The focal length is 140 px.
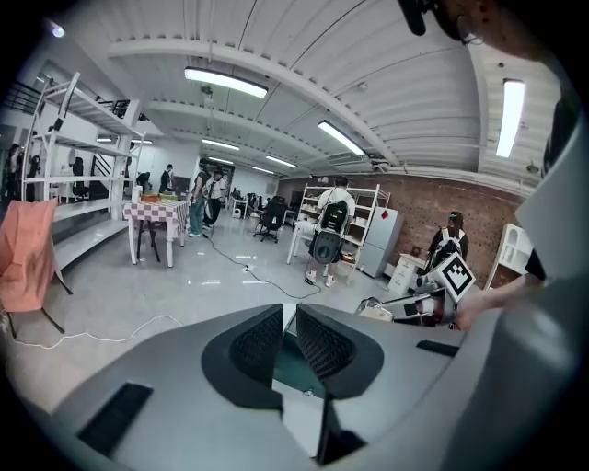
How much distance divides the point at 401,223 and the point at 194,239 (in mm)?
4338

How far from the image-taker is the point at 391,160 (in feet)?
8.447

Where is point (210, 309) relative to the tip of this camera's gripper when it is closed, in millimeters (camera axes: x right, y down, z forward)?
(-762, 631, 981)

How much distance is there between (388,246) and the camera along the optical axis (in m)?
2.558

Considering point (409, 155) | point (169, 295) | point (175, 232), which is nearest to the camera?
point (169, 295)

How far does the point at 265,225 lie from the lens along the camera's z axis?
10.832ft

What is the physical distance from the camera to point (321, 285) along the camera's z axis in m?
2.004

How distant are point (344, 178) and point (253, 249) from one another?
81.26 inches

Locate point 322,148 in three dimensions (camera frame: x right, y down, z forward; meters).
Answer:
(0.896, -2.547, 3.597)

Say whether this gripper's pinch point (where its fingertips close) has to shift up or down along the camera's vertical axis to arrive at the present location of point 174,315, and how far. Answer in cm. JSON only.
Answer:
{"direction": "down", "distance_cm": 62.5}

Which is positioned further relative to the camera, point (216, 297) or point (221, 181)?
point (221, 181)

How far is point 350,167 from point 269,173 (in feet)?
9.476

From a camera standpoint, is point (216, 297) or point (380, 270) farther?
point (380, 270)

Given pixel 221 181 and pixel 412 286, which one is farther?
pixel 221 181

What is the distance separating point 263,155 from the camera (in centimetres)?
458.7

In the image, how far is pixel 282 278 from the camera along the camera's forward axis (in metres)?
1.974

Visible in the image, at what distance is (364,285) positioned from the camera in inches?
90.09

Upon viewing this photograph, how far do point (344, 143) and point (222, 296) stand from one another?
3.146 metres

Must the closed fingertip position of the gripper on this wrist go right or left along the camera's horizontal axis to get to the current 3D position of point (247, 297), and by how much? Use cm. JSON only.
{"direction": "left", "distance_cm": 49.4}

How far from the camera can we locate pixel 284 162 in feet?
14.874

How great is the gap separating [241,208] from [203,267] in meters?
4.049

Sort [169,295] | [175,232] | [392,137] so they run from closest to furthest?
[169,295], [175,232], [392,137]

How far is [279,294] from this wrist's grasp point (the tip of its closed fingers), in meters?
1.628

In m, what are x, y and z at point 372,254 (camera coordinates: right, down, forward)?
(1.725, 0.396, 2.718)

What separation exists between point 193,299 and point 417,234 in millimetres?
3890

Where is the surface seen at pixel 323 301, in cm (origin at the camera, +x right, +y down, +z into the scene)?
(40.5, 83.5, 165.1)

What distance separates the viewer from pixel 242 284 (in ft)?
5.201
